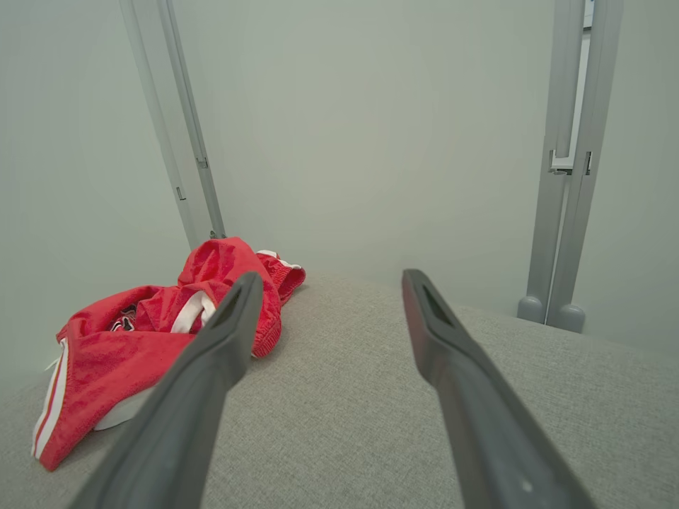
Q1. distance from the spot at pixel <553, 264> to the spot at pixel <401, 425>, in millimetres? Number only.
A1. 488

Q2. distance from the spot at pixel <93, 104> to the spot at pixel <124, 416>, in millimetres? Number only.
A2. 707

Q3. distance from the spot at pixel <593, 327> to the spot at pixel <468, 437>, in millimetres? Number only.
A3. 690

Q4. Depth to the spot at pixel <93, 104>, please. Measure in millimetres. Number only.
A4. 706

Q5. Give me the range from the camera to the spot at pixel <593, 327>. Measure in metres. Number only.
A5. 0.614

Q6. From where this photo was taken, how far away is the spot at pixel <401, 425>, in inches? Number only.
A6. 10.6

